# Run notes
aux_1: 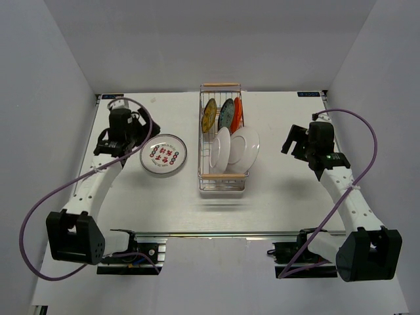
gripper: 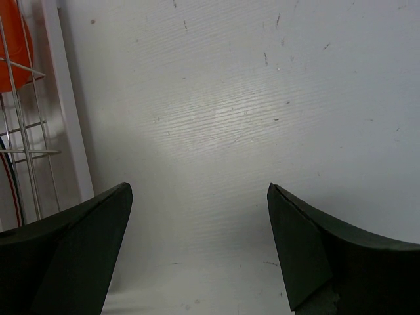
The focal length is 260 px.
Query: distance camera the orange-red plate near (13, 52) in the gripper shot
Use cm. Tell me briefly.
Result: It's 25.6 centimetres away.
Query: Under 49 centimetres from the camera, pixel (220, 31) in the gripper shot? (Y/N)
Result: Y
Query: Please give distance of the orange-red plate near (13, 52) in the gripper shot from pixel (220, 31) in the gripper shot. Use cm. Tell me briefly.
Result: approx 21.8 centimetres
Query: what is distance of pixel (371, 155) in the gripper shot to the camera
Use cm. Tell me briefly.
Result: Roughly 26.4 centimetres from the viewpoint.
